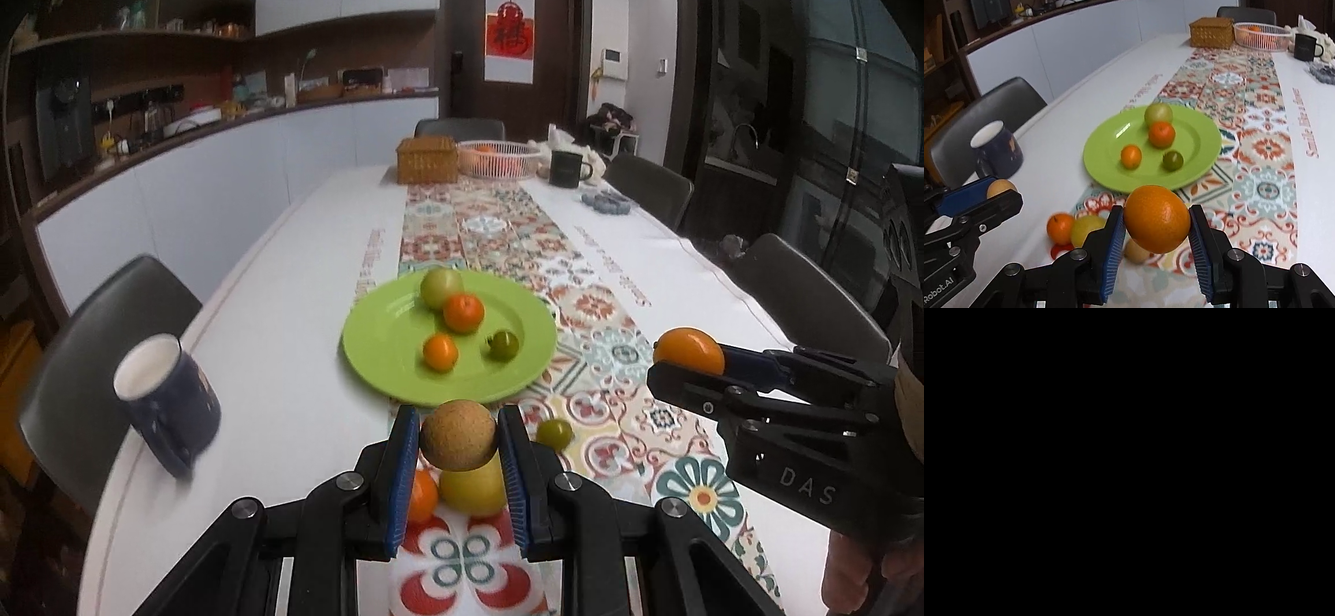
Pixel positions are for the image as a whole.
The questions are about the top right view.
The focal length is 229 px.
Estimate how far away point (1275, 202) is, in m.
0.27
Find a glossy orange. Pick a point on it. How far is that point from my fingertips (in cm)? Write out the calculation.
Where the fingertips would meet: pixel (1158, 212), depth: about 12.9 cm
Glossy orange: pixel (1157, 219), depth: about 9.9 cm
Forward = object depth - fingertip depth = 9.9 - 12.9 = -3.0 cm
Right of the fingertips: about -0.1 cm
Down from the fingertips: about -0.6 cm
Straight-line distance = sqrt(forward^2 + right^2 + down^2) = sqrt((-3.0)^2 + (-0.1)^2 + (-0.6)^2) = 3.1 cm
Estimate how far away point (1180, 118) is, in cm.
41.6
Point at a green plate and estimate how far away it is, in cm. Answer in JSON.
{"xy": [1201, 150], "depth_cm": 34.1}
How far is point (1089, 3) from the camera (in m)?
1.23
